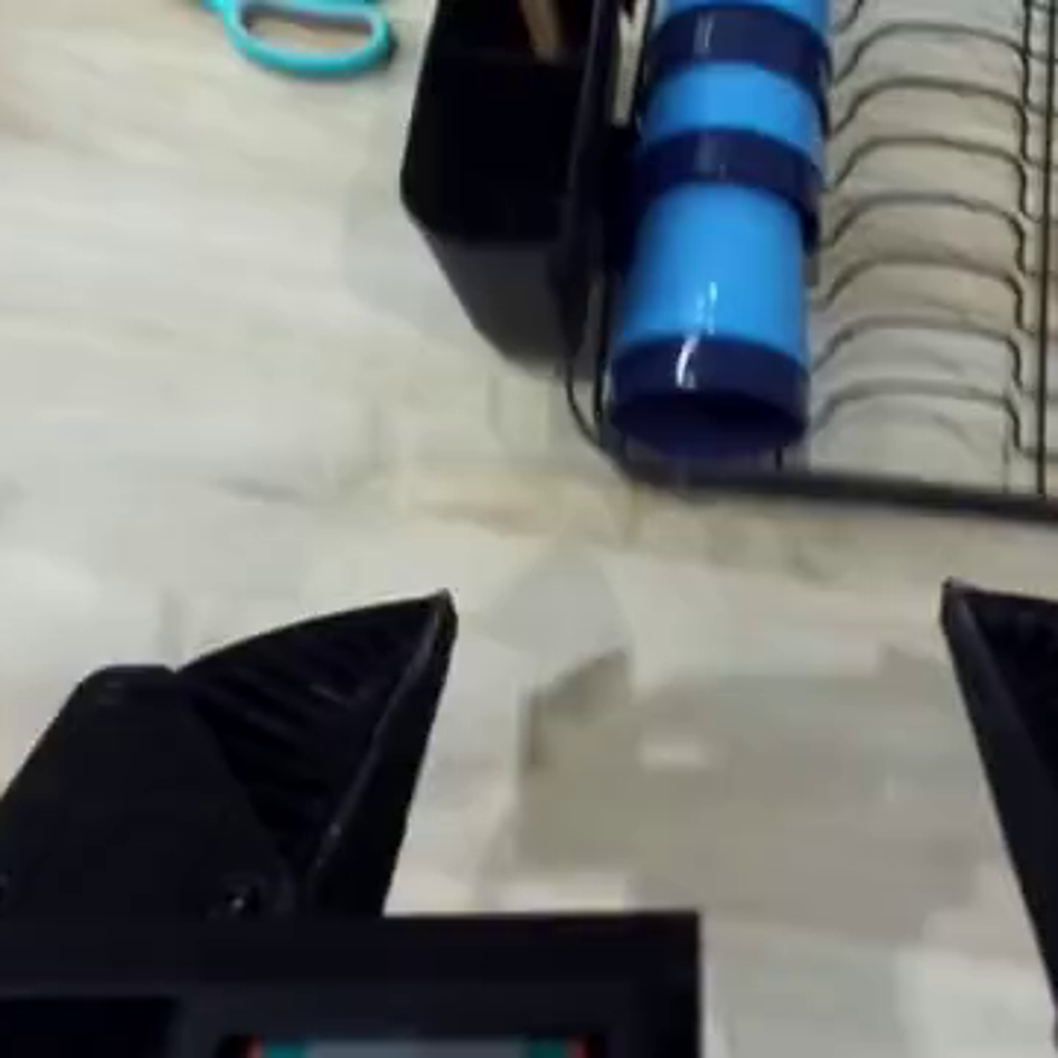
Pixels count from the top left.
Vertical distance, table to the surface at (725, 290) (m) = 0.093
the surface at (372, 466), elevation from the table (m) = 0.000
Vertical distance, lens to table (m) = 0.436
